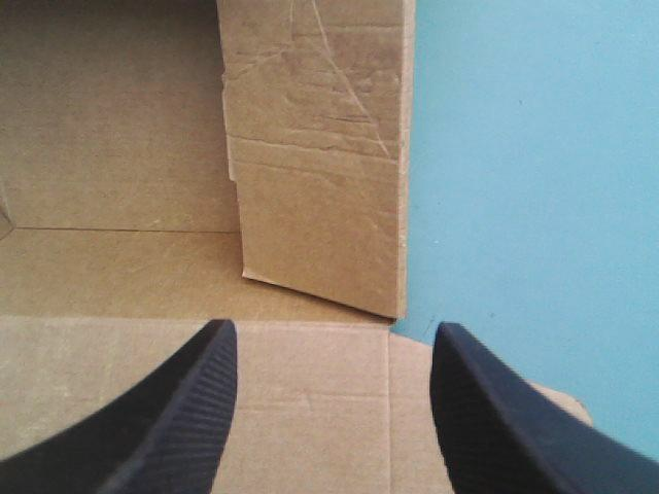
In this picture, how far from the camera is the spot at pixel (98, 282), in meters? Use a full sentence.
Answer: The spot at pixel (98, 282) has a depth from the camera of 0.352 m.
The spot at pixel (462, 71) closer than the spot at pixel (138, 340)? Return a boolean.
Answer: False
Which lies at a shorter distance from the camera: the spot at pixel (649, 387) or the spot at pixel (46, 111)? Use a full sentence.
Answer: Of the spot at pixel (46, 111) and the spot at pixel (649, 387), the one nearer the lens is the spot at pixel (649, 387).
What's the depth to the spot at pixel (65, 364), in meters? Use a full sentence.
Answer: The distance between the lens and the spot at pixel (65, 364) is 0.330 m.
Is the spot at pixel (34, 91) less than 0.82 m away from where the picture was taken? Return a boolean.
Answer: True
What's the spatial distance between the spot at pixel (462, 71) and the spot at pixel (46, 111), in meters? Use a full sentence.
Answer: The vector from the spot at pixel (462, 71) to the spot at pixel (46, 111) has a length of 0.305 m.
